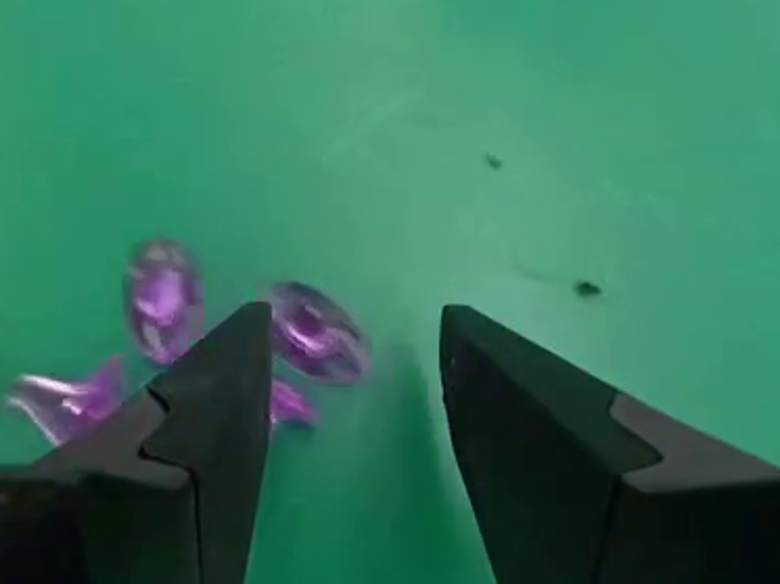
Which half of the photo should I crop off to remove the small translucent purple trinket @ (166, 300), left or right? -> left
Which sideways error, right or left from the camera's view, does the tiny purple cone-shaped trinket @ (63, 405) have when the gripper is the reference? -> left
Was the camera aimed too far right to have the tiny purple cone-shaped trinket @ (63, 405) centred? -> yes
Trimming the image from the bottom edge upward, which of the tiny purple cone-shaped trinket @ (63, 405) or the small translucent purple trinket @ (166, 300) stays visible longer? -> the small translucent purple trinket
